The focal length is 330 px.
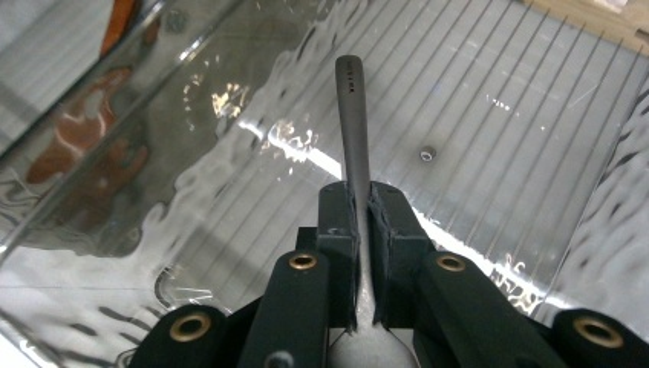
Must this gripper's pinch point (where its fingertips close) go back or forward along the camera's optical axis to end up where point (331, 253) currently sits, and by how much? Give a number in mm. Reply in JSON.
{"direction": "back", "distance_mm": 38}

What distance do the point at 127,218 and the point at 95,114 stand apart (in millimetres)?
59

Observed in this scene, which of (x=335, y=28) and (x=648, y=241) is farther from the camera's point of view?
(x=335, y=28)

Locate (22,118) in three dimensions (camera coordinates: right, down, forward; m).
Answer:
(-0.169, -0.037, 0.186)

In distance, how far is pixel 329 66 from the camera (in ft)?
0.600

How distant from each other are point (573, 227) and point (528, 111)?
6.1cm

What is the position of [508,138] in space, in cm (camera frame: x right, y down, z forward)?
(9.2, -2.2, 16.4)

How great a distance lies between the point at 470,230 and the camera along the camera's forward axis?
0.499 feet

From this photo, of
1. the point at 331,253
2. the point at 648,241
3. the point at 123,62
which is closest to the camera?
the point at 331,253

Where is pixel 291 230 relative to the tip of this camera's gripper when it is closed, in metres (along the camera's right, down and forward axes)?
(-0.024, 0.015, 0.044)

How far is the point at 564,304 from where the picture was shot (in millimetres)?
140

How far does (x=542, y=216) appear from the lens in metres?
0.152

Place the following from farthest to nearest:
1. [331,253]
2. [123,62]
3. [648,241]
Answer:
[648,241] > [123,62] > [331,253]

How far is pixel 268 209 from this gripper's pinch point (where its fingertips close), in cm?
6.0

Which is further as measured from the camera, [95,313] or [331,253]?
[95,313]

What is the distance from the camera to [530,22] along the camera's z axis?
18.6cm

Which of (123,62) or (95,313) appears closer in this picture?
(123,62)

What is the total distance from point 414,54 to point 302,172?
91 millimetres

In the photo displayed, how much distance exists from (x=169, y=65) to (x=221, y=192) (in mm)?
65

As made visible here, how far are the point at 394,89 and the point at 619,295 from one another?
0.438 ft

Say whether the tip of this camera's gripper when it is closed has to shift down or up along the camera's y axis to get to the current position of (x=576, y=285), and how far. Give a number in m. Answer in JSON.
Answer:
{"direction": "down", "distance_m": 0.037}

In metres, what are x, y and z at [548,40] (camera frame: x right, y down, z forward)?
(0.124, -0.079, 0.182)

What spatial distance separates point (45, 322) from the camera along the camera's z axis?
15.0 centimetres

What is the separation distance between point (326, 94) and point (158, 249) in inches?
4.49

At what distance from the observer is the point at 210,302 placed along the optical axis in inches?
5.89

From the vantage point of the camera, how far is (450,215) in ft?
0.507

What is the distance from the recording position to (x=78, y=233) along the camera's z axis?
0.429ft
